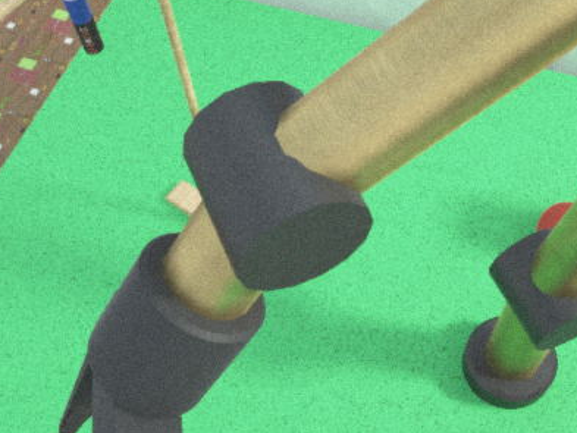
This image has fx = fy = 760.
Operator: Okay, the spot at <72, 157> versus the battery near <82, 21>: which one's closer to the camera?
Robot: the battery near <82, 21>
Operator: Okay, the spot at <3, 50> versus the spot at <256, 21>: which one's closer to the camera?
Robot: the spot at <256, 21>
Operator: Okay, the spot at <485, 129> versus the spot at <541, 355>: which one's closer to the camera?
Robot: the spot at <541, 355>
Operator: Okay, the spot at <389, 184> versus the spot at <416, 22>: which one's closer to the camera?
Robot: the spot at <416, 22>
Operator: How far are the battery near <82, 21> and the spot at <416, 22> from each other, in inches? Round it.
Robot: 11 inches
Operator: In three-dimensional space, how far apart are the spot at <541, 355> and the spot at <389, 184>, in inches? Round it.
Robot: 11 inches
